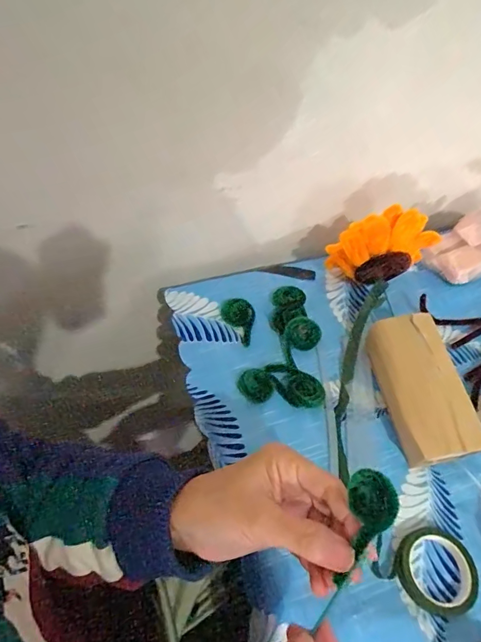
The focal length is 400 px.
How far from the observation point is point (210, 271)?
0.522m

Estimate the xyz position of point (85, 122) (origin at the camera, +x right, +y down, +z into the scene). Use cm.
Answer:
(-10.9, -13.9, 28.4)

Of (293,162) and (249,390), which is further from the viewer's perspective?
(293,162)

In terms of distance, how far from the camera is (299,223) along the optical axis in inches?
19.80

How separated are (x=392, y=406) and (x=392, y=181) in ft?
0.895

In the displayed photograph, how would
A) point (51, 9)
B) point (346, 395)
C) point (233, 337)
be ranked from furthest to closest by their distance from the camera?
point (233, 337) → point (346, 395) → point (51, 9)

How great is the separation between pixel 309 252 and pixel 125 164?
28.1 cm

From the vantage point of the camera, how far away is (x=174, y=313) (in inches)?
17.75

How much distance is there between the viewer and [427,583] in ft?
1.032

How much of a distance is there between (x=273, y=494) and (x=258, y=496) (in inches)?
0.43

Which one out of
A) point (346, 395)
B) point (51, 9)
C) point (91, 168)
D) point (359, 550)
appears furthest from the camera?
point (346, 395)

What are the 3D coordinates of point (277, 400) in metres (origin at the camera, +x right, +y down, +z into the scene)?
(0.036, 0.076, 0.391)

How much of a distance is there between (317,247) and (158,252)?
0.212 meters

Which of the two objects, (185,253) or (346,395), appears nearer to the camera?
(346,395)

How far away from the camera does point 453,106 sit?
0.430 metres

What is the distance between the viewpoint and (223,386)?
0.398 meters

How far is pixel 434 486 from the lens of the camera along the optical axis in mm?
356

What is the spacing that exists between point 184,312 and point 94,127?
20.9 cm

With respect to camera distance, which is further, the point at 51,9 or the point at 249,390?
the point at 249,390

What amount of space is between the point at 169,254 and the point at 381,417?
0.295 meters

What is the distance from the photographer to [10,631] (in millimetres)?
233

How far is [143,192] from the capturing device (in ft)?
1.294

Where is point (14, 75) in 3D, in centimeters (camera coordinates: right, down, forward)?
(-12.8, -13.8, 22.8)
